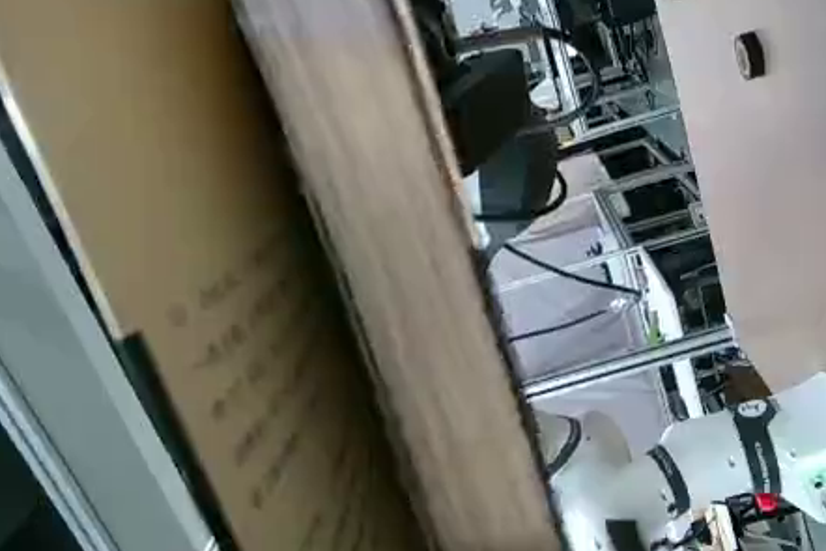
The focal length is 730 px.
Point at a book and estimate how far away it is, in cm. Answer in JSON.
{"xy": [270, 238], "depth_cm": 14.8}
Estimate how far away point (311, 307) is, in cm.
16.0
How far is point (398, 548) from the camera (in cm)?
17.4
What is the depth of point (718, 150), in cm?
125.2
